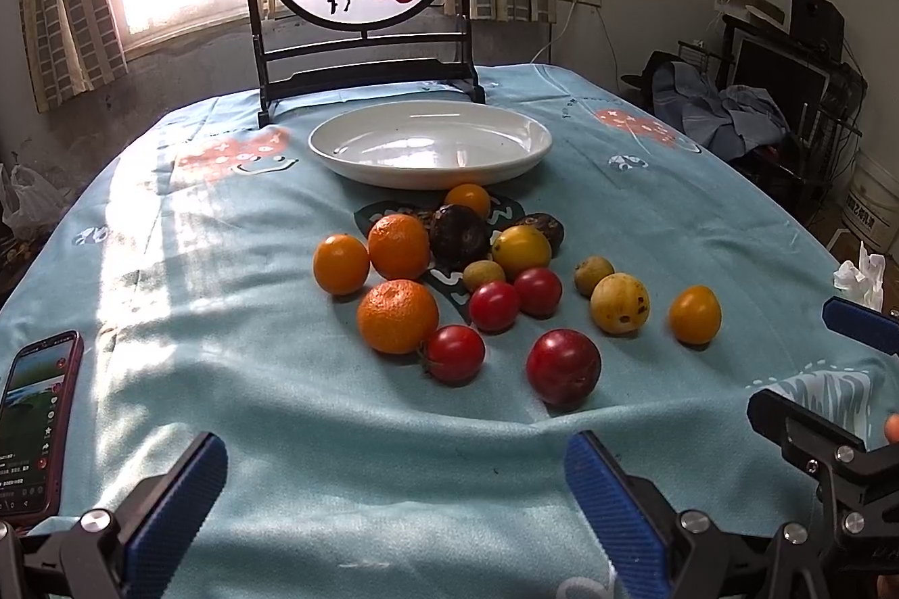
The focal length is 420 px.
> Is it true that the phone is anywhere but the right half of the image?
Yes.
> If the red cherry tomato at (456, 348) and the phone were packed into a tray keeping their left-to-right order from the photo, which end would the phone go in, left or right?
Left.
